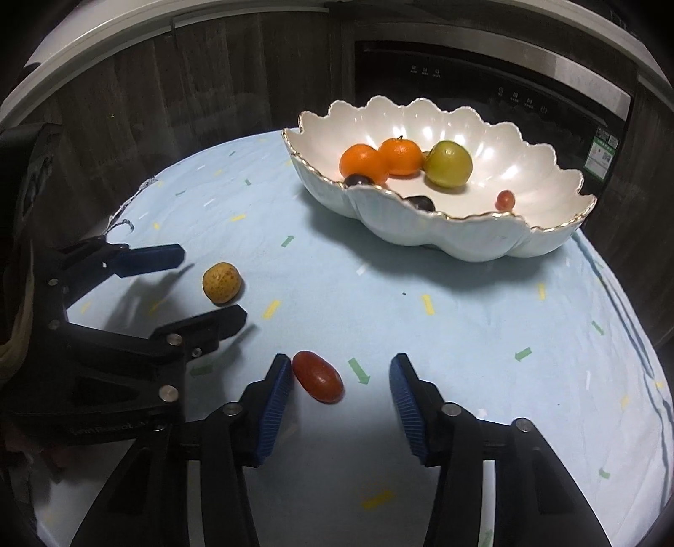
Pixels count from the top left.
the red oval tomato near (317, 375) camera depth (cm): 11.5
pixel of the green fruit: (447, 163)
